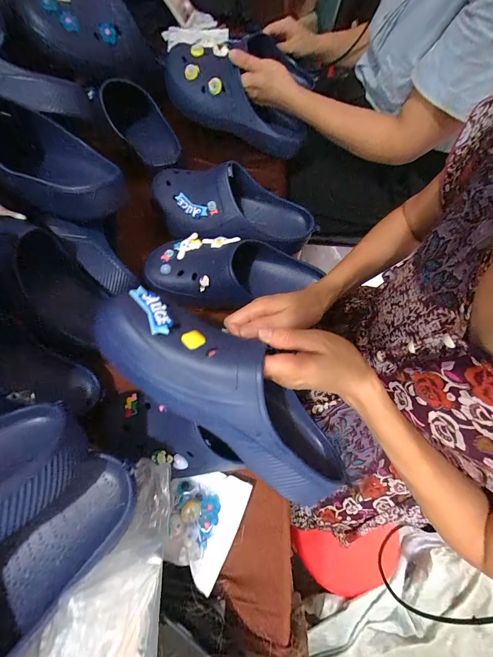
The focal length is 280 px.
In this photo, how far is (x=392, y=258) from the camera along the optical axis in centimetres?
40.3

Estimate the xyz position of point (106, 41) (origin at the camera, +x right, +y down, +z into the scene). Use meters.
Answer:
(-0.245, -0.502, 0.498)

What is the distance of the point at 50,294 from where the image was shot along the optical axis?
0.373 metres

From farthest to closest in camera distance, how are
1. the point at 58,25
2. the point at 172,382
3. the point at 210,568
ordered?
the point at 58,25, the point at 210,568, the point at 172,382

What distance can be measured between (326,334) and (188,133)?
558 mm

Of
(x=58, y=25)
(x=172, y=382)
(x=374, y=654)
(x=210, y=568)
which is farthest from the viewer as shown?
(x=374, y=654)

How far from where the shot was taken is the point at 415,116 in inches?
18.78

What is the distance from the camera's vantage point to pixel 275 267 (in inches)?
18.20

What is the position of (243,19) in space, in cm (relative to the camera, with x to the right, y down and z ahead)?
(-0.7, -82.3, 75.7)

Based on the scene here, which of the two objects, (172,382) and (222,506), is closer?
(172,382)

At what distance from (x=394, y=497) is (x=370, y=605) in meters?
0.474

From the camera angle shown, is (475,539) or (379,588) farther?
(379,588)

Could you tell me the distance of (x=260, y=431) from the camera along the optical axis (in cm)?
25.4

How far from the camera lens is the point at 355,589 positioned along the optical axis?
66.7 centimetres

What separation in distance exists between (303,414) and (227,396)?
0.406ft

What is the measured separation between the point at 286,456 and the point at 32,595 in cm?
23.3

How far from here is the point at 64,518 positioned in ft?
0.847

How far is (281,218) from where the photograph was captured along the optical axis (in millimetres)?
493

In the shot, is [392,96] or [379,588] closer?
[392,96]

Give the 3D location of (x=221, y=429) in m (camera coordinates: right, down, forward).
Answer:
(-0.024, 0.094, 0.266)

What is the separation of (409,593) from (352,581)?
13.4 cm

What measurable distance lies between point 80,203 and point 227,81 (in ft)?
1.219

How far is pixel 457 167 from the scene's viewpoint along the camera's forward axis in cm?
29.3
